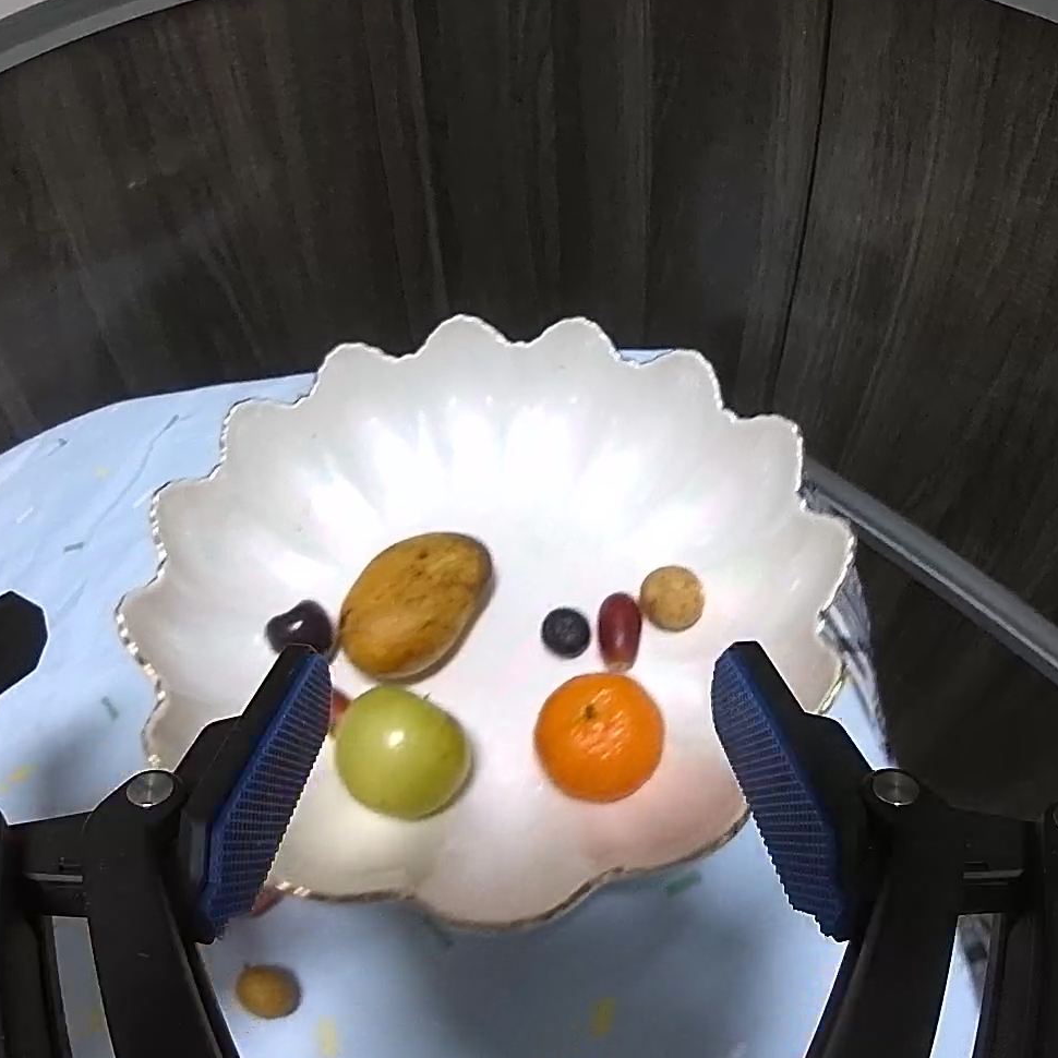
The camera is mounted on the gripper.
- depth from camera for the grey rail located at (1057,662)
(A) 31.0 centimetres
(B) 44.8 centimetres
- A
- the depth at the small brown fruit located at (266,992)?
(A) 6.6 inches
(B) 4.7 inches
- A
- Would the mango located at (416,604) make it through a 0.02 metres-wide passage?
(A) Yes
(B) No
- B
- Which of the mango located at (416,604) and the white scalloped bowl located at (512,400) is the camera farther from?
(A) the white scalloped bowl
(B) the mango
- A
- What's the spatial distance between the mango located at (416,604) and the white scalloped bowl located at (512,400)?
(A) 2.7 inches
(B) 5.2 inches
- B
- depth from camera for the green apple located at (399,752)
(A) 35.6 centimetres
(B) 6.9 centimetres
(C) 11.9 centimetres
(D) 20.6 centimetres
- D
